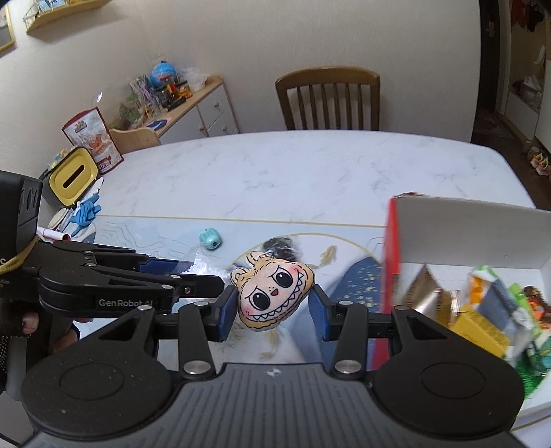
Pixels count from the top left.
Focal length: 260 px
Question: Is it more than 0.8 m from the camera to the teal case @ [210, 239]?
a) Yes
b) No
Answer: b

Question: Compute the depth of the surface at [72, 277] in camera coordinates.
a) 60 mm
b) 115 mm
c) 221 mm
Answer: b

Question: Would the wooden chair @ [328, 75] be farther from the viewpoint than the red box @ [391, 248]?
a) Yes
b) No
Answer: a

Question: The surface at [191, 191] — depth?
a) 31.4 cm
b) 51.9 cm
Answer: b

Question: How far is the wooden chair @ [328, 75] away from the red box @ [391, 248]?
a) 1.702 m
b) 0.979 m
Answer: b

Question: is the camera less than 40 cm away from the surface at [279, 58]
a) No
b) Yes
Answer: a

